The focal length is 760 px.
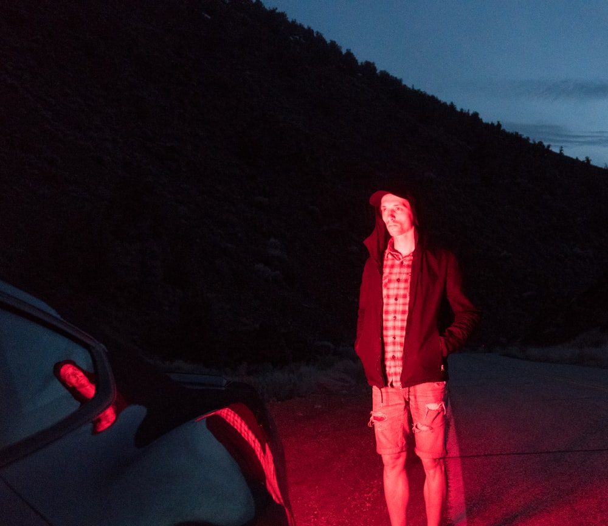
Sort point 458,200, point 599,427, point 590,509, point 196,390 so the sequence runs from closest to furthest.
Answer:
point 196,390 < point 590,509 < point 599,427 < point 458,200

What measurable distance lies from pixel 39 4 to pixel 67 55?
5.29 meters

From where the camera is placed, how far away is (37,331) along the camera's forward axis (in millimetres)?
1974

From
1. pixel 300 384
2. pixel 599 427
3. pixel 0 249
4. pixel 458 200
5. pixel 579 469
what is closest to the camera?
pixel 579 469

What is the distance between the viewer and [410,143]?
58.9 metres

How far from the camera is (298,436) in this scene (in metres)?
8.24

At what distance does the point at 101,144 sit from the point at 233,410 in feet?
108

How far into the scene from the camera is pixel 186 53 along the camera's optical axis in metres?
49.0

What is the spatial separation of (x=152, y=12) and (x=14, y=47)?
1623 centimetres

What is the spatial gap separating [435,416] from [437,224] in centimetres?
4624

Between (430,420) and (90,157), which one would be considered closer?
(430,420)

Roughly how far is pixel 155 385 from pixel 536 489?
4.18 meters

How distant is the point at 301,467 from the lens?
675 cm

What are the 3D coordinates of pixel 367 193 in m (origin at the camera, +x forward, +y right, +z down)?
(48.03, 4.01, -4.37)

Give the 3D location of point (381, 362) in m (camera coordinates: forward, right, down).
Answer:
(3.90, 0.40, 0.51)

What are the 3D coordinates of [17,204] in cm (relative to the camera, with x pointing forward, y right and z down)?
(2602, -978, -199)

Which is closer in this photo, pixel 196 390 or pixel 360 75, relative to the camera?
pixel 196 390

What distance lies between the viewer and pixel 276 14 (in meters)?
67.8

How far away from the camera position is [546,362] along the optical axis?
80.9ft

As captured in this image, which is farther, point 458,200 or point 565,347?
point 458,200

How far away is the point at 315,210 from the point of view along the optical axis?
140ft

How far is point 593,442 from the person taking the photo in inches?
290

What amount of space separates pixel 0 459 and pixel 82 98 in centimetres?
3737
